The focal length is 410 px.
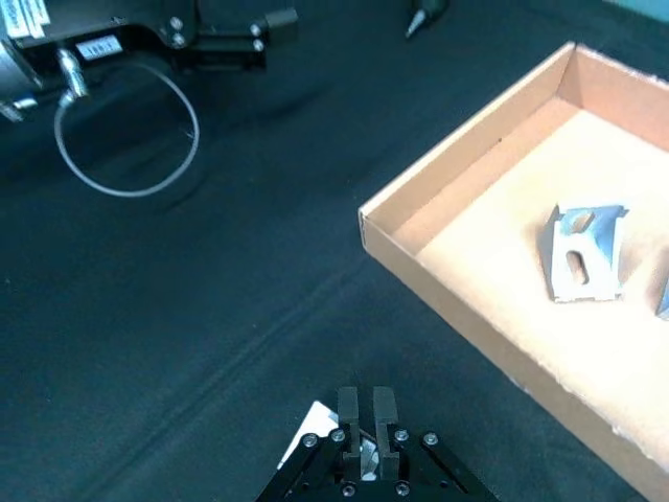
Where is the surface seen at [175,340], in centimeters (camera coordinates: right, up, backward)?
(-9.5, -5.3, -24.6)

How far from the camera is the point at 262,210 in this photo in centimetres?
28.8

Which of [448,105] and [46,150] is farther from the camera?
[46,150]

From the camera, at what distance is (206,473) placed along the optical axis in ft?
0.683

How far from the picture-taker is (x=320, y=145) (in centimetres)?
31.3

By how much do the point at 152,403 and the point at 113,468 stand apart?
0.116ft

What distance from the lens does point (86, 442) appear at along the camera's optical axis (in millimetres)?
222

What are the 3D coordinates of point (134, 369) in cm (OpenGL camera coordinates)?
(-11.7, -6.9, -24.0)

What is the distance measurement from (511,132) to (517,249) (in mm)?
99

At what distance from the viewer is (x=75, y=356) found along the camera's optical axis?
24.8 centimetres

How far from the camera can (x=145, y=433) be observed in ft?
0.726

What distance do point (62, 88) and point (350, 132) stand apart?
0.192 metres

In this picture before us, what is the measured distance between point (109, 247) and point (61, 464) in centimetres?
13.6

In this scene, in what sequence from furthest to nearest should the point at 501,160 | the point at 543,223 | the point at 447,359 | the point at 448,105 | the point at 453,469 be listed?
the point at 448,105, the point at 501,160, the point at 543,223, the point at 447,359, the point at 453,469

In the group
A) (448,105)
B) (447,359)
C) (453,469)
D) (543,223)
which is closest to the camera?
(453,469)

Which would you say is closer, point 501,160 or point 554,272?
point 554,272

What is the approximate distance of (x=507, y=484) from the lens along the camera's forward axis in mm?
192

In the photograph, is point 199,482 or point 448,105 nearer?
point 199,482

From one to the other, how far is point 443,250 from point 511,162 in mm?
87

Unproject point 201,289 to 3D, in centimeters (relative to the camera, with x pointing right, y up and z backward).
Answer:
(-8.4, -2.4, -26.2)

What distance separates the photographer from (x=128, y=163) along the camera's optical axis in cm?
32.4

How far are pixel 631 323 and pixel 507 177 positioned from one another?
115 mm

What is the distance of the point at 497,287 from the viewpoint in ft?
0.787
